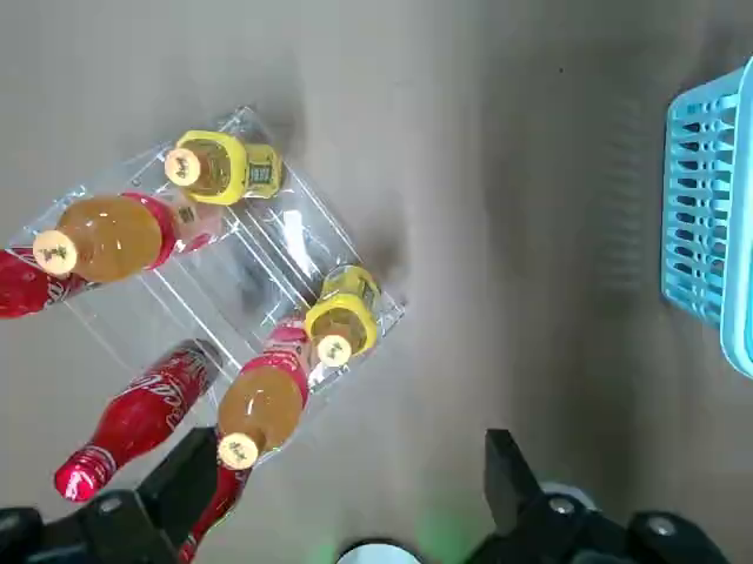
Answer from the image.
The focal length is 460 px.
A grasp on the cola located at [141, 414] requires a jaw opening of about 48 mm.
Of the cola located at [141, 414] and the bottle tray located at [272, 253], the lower depth value goes to the cola.
